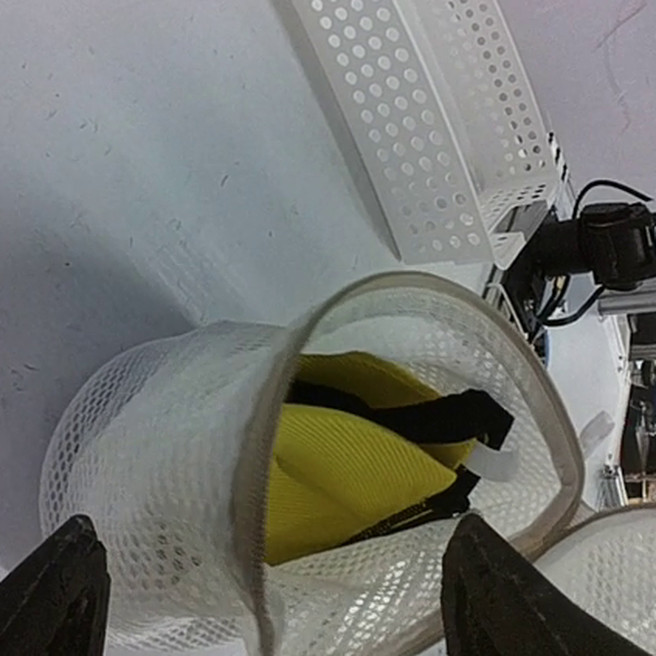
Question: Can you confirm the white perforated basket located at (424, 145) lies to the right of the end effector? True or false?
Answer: True.

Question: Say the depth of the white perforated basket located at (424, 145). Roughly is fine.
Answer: 13 inches.

